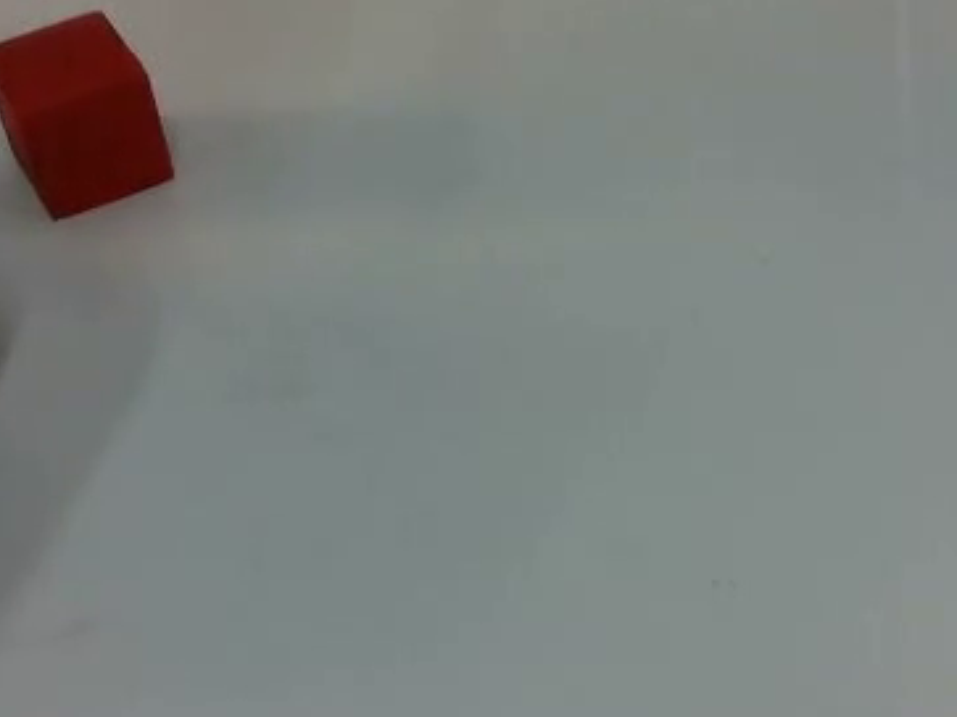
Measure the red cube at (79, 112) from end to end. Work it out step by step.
Actual size ~ 6.6 cm
Edge pixels: (49, 27), (110, 201)
Size in the image = sqrt((110 - 49)**2 + (201 - 27)**2) = 184 px
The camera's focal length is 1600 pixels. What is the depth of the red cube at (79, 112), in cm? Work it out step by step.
Depth = focal length * actual size / size in the image = 1600 * 6.6 / 184 = 57.4 cm
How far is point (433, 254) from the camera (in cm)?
59.2
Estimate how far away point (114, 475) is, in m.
0.524
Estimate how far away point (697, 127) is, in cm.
63.6
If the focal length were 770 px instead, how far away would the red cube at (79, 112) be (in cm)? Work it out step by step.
Depth = focal length * actual size / size in the image = 770 * 6.6 / 184 = 27.6 cm
